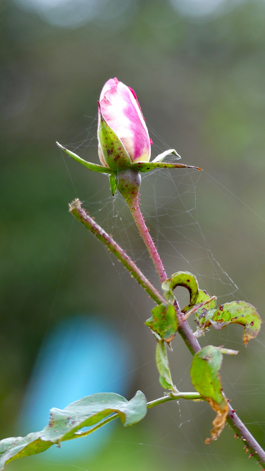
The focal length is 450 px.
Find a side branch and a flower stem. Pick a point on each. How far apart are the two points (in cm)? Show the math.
Side branch: pixel (114, 249), depth ≈ 13.1 cm
Flower stem: pixel (132, 202), depth ≈ 16.6 cm
Difference in the image plane ≈ 1.7 cm
Depth difference = 16.6 - 13.1 = 3.5 cm
Total distance = √(difference in the image plane² + depth difference²) = √(1.7² + 3.5²) = 3.9 cm
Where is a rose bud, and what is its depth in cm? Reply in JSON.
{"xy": [121, 127], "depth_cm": 16.7}
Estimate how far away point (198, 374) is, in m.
0.13
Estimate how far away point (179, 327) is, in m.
0.14
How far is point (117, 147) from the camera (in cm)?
16.6
